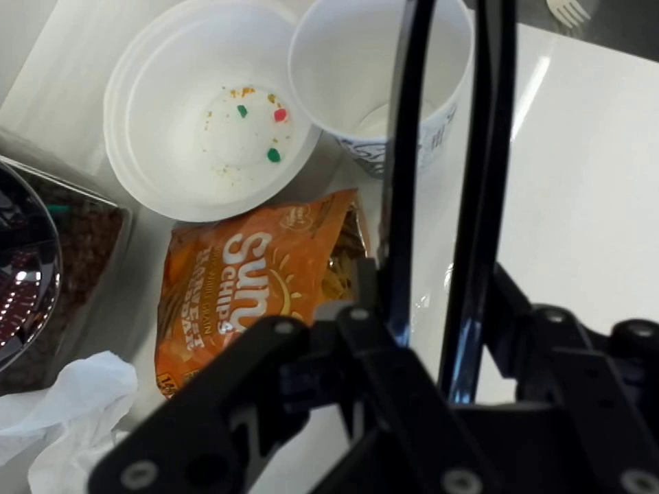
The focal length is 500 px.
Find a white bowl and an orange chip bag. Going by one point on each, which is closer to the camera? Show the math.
White bowl: at (196, 163), depth ≈ 37.7 cm
Orange chip bag: at (257, 265), depth ≈ 27.1 cm
Compare the depths: 27.1 < 37.7
Answer: orange chip bag
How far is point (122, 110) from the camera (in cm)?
34.4
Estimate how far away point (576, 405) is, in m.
0.089
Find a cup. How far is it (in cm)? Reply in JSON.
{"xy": [346, 36], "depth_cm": 27.5}
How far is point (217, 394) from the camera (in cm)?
9.6
